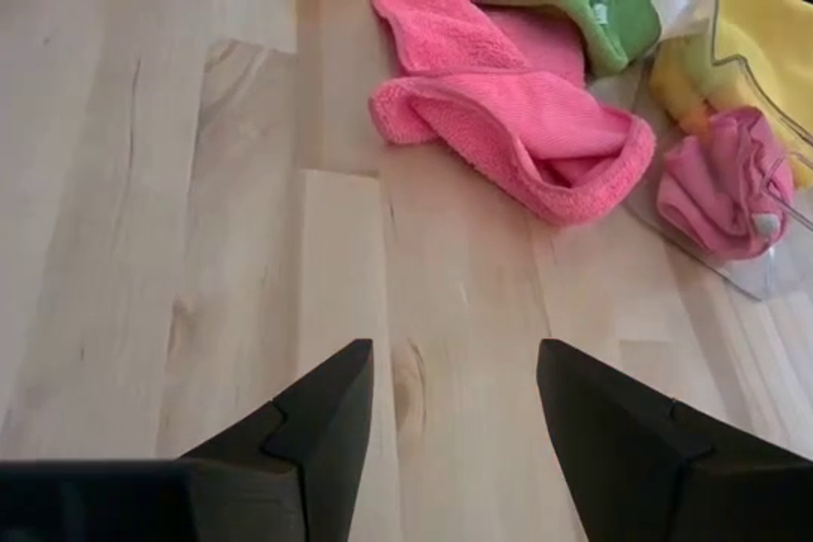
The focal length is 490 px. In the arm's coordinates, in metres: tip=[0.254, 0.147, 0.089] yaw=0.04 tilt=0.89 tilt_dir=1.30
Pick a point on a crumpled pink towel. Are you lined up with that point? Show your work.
Crumpled pink towel: at (520, 128)
Where the gripper would land if it went straight down: (349, 431)
Error right in the picture ~ 0.078 m
Error up in the picture ~ 0.163 m
Picture right, in the arm's axes = (cos(yaw), sin(yaw)) = (cos(0.04), sin(0.04)) = (0.999, 0.040)
Picture up, in the arm's axes = (-sin(yaw), cos(yaw)) = (-0.040, 0.999)
Move = error right * picture right + error up * picture up = 0.078 * (0.999, 0.040) + 0.163 * (-0.040, 0.999) = (0.071, 0.166) m
Goal = tip + move = (0.254, 0.147) + (0.071, 0.166) = (0.325, 0.313) m
Distance to move = sqrt(0.071**2 + 0.166**2) = 0.181 m
Lined up (within 0.02 m)? 0.181 >= 0.02, so no
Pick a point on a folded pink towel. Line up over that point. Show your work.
Folded pink towel: at (724, 178)
Where the gripper would land if it went straight down: (349, 431)
Error right in the picture ~ 0.233 m
Error up in the picture ~ 0.170 m
Picture right, in the arm's axes = (cos(yaw), sin(yaw)) = (cos(0.04), sin(0.04)) = (0.999, 0.040)
Picture up, in the arm's axes = (-sin(yaw), cos(yaw)) = (-0.040, 0.999)
Move = error right * picture right + error up * picture up = 0.233 * (0.999, 0.040) + 0.170 * (-0.040, 0.999) = (0.226, 0.179) m
Goal = tip + move = (0.254, 0.147) + (0.226, 0.179) = (0.480, 0.326) m
Distance to move = sqrt(0.226**2 + 0.179**2) = 0.288 m
Lined up already (within 0.02 m)? 0.288 >= 0.02, so no
